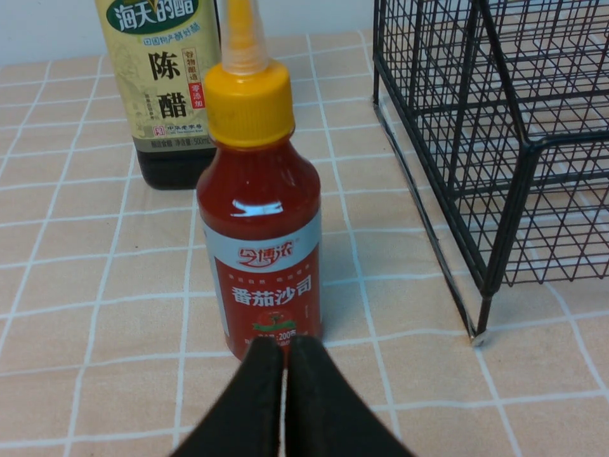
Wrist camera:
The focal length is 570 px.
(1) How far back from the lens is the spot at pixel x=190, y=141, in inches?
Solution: Relative to the camera, the spot at pixel x=190, y=141 sits at a depth of 13.9 in.
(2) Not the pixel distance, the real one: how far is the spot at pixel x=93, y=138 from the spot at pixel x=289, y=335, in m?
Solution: The actual distance between the spot at pixel x=93, y=138 and the spot at pixel x=289, y=335 is close to 0.262 m.
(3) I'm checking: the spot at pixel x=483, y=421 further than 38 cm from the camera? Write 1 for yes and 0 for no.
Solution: 0
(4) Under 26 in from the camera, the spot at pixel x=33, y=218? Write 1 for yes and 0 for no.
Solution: 1
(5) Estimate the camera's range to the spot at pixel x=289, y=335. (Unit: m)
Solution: The spot at pixel x=289, y=335 lies at roughly 0.247 m from the camera.
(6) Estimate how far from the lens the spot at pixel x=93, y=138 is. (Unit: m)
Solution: The distance between the lens and the spot at pixel x=93, y=138 is 0.426 m.
